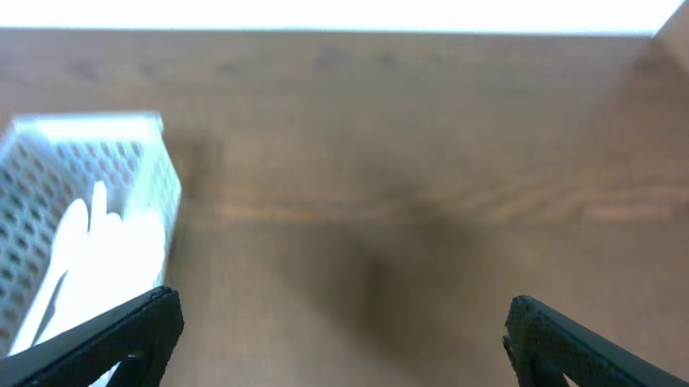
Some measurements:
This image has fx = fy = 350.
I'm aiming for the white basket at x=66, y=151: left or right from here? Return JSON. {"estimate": "left"}
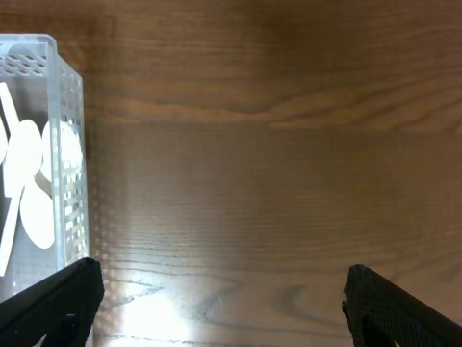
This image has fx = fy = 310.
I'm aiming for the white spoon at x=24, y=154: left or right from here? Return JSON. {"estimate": "left"}
